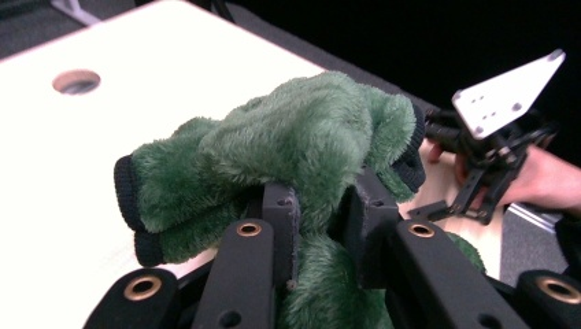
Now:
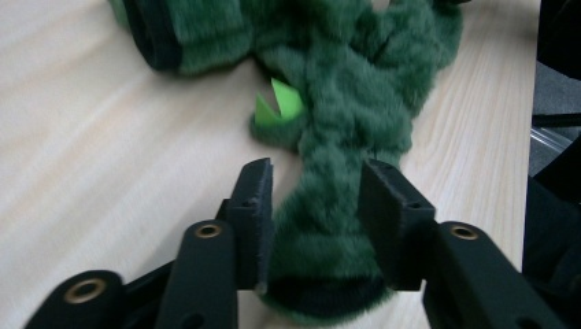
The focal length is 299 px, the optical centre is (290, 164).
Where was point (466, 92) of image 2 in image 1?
hidden
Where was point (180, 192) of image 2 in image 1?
out of view
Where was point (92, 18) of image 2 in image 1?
hidden
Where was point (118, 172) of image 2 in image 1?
out of view
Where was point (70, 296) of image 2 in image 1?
on the gripper
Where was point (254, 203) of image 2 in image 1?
on the gripper
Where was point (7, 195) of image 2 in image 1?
out of view
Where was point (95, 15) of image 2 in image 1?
hidden
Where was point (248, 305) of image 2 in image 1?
out of view
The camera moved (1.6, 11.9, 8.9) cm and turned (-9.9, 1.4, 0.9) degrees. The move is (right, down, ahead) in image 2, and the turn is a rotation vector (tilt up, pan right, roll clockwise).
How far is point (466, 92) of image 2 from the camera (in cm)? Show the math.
Same point in image 1: hidden, so can't triangulate
Depth by eye: about 21.3 cm
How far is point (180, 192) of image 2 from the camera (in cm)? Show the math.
Same point in image 1: out of view, so can't triangulate
Depth by eye: about 13.7 cm
